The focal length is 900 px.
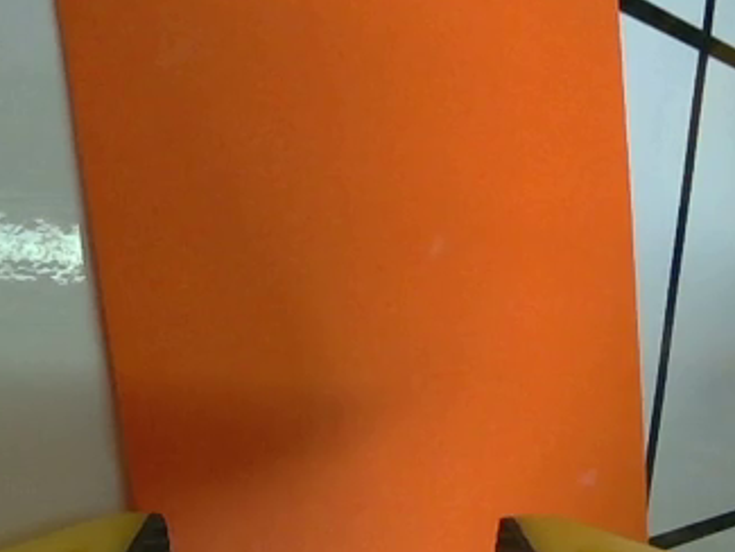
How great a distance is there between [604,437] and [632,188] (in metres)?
0.044

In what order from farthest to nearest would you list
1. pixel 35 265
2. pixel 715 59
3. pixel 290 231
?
1. pixel 715 59
2. pixel 290 231
3. pixel 35 265

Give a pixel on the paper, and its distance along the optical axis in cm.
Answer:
(347,202), 11.1 cm

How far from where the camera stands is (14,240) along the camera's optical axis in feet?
0.269

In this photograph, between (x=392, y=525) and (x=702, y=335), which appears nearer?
(x=392, y=525)

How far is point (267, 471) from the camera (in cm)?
10.8

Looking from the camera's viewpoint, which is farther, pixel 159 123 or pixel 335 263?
pixel 335 263

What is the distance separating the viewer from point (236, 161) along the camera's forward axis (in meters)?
0.099

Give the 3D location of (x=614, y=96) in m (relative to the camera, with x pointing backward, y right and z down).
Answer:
(-0.151, 0.041, -0.030)

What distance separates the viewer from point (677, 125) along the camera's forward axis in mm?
170

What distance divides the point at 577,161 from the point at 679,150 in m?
0.037

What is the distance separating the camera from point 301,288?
0.108 m

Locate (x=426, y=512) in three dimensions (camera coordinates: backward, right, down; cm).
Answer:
(-12.9, 0.8, 3.3)

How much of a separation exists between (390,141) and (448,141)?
12mm

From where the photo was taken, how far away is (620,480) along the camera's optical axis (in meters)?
0.168

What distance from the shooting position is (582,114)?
145 millimetres

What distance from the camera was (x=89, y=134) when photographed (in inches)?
3.36
